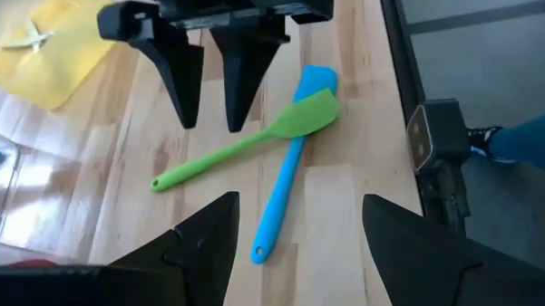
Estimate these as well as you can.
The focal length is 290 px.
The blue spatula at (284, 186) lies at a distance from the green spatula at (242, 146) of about 6.5 centimeters.
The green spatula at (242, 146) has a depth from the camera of 30.3 centimeters.
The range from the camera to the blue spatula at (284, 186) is 27.1 centimeters.
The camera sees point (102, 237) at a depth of 30.0 centimeters.
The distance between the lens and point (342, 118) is 30.1 centimeters.
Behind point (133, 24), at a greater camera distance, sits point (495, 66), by 98.5 centimeters.
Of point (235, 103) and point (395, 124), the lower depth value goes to point (235, 103).
